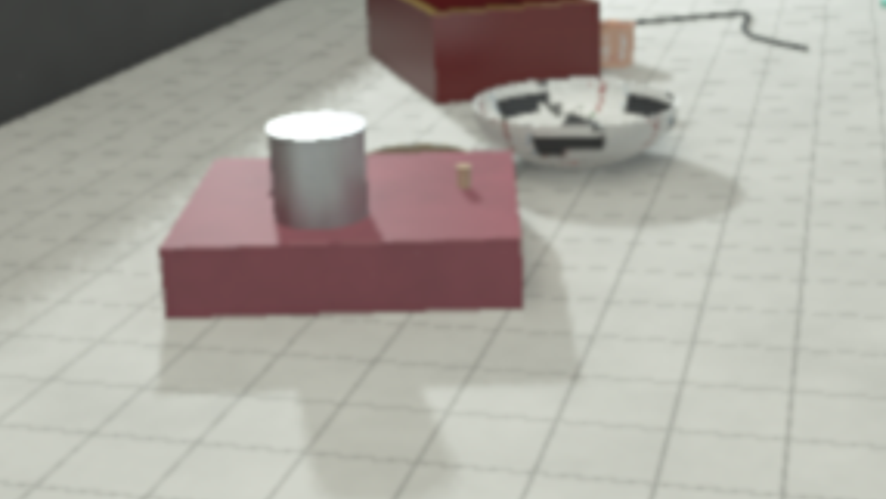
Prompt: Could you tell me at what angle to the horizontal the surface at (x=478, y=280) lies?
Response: 90°

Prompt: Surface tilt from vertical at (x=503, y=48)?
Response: 0°

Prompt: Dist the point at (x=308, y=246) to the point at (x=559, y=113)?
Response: 39.0 centimetres

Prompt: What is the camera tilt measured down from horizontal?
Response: 19°

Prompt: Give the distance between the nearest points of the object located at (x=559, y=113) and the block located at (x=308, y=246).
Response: 5.6 centimetres

